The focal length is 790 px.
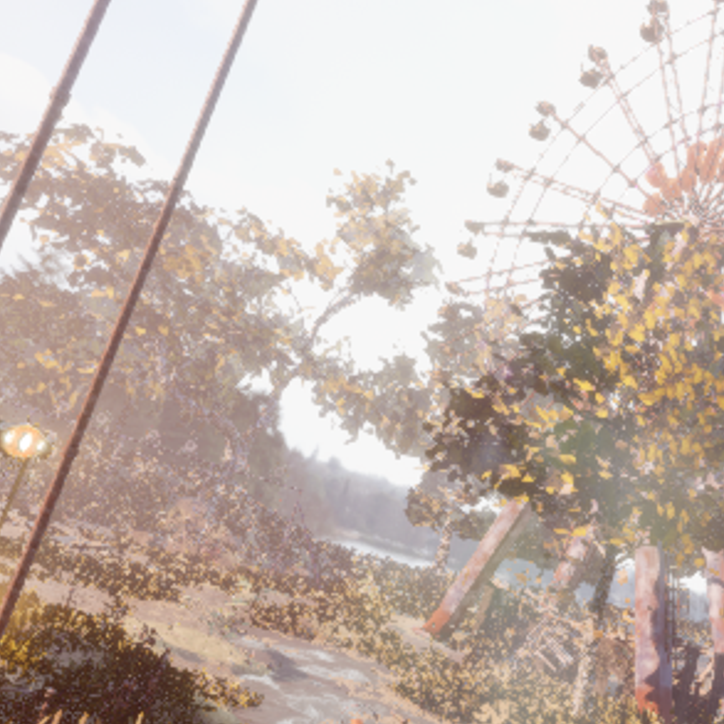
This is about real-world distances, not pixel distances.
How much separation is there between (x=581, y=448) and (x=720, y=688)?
23.6m

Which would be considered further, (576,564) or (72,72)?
(576,564)

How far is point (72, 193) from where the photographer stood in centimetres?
5874

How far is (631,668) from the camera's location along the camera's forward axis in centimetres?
3699

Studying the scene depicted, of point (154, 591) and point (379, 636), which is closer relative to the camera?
point (154, 591)

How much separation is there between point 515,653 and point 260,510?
99.8 ft

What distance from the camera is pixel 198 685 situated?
21.0 m

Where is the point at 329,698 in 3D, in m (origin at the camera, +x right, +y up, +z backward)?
(-0.87, -10.99, -25.71)

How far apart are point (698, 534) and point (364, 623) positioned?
64.6 feet

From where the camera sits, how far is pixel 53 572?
1206 inches

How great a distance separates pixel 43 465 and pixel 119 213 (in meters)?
22.9

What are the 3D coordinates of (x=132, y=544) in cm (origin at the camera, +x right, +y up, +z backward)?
(-1332, -1118, -4986)

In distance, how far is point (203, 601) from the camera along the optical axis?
115ft

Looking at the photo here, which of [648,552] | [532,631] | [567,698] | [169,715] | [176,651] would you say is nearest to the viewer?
[169,715]

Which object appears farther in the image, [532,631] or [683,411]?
[532,631]

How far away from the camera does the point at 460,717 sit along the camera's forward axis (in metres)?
26.6

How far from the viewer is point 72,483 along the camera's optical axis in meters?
59.7

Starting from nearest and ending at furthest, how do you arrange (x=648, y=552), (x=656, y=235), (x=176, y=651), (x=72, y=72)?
(x=72, y=72), (x=176, y=651), (x=656, y=235), (x=648, y=552)

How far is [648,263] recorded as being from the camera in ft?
95.3

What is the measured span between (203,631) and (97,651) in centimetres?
936

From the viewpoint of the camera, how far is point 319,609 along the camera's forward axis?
40.8m

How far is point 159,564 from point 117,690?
89.5ft

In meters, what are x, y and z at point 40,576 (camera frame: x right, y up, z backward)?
(-11.06, -7.74, -29.86)
